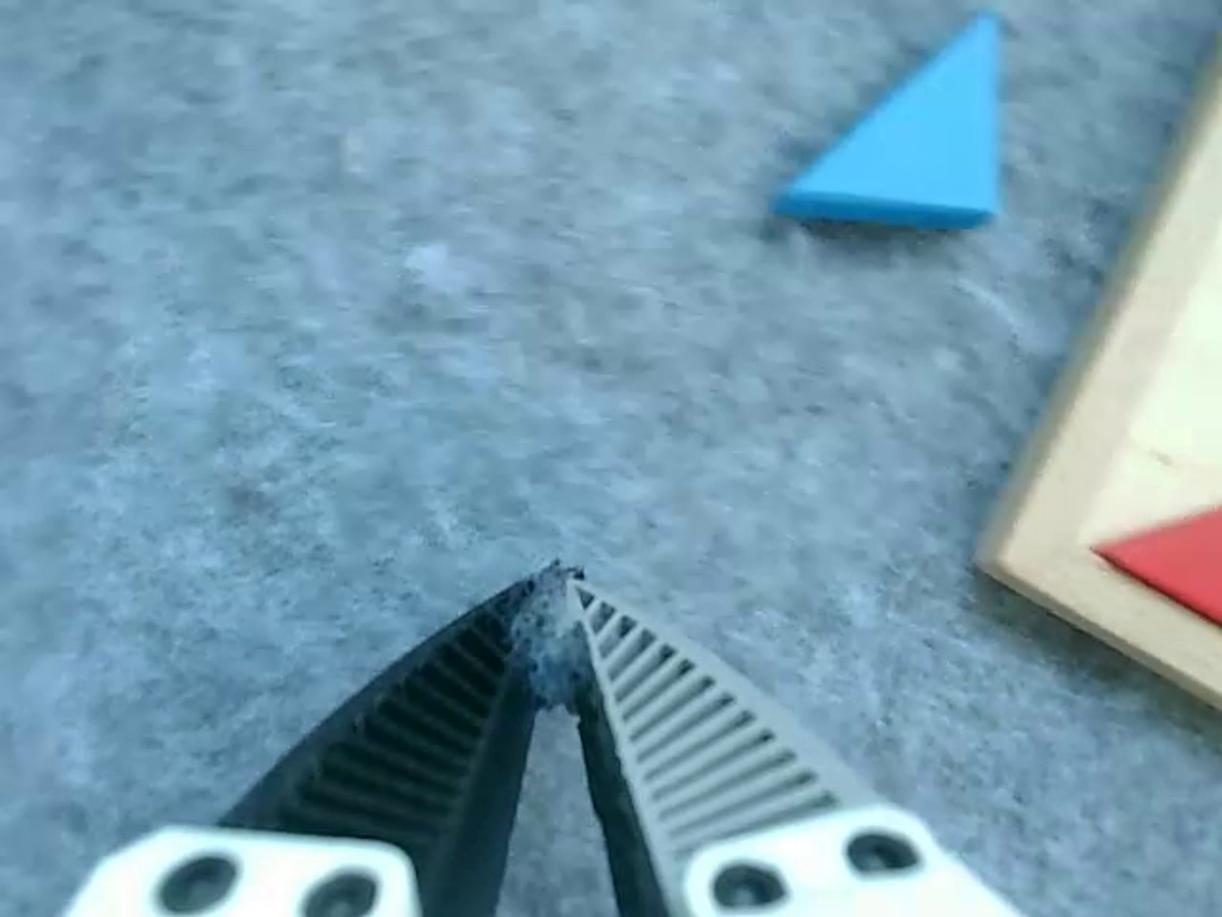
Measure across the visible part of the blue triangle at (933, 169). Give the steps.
Physical size ≈ 2.4 cm
Endpoints: (876, 105), (980, 222)
Size in pixels = √((980 - 876)² + (222 - 105)²) = 157 px
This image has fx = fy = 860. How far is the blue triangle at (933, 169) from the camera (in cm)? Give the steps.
Depth = focal length · physical size / size in pixels = 860 · 2.4 / 157 = 13.1 cm
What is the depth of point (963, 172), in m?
0.131
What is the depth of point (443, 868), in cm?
7.8
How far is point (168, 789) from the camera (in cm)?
12.3
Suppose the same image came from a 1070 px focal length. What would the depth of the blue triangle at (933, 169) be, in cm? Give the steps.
Depth = focal length · physical size / size in pixels = 1070 · 2.4 / 157 = 16.4 cm
